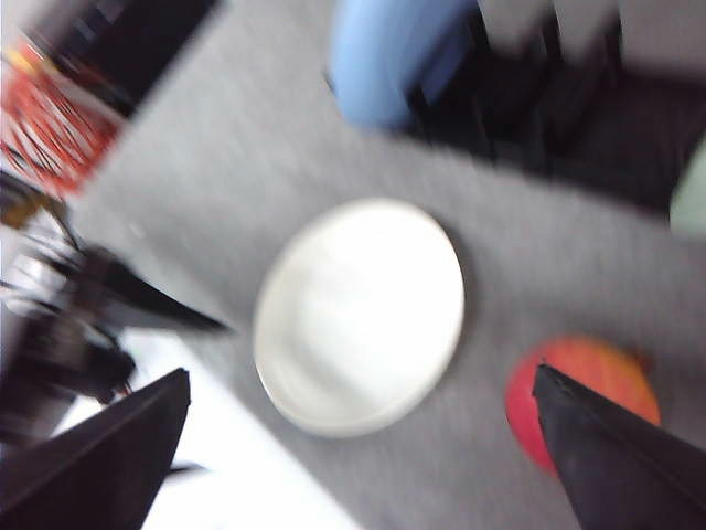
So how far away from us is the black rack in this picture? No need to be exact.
16 inches
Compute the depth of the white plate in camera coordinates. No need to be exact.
17 inches
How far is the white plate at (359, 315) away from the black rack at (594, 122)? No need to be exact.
10 inches
